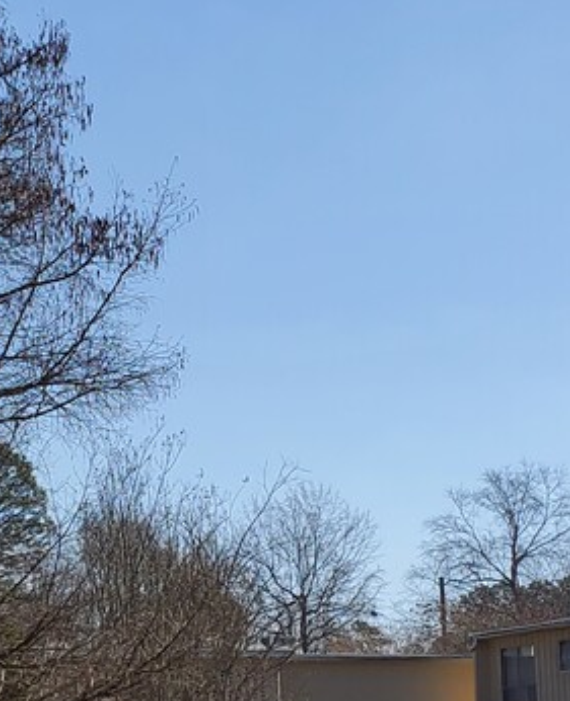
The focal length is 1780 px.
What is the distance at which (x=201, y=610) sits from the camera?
2900 centimetres

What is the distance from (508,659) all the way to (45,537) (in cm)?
2619

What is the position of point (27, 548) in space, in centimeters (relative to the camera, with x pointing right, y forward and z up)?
(-260, 1786, -199)

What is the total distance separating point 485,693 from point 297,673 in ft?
17.3

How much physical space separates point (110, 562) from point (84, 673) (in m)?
14.2

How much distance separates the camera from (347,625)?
70044 mm

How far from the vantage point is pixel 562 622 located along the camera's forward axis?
39264mm

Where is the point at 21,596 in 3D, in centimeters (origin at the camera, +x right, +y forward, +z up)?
(-256, 1720, -239)

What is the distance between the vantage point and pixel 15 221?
1740 cm

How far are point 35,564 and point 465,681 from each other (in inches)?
1301

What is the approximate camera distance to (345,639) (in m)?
72.6

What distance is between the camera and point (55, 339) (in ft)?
55.9

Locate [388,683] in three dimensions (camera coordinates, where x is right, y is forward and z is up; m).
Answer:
(2.73, 47.35, -8.84)

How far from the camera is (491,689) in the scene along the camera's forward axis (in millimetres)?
42561

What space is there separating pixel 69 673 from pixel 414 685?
32.0 m

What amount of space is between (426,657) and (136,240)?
3232 cm

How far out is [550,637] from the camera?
4051 centimetres

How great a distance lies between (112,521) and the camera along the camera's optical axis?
31819 mm
